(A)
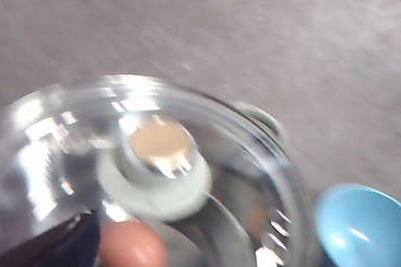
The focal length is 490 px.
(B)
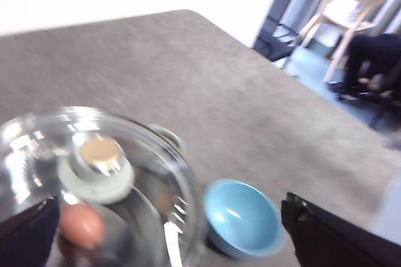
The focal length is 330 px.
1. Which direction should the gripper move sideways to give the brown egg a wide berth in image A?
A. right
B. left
A
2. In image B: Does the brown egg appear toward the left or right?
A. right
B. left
B
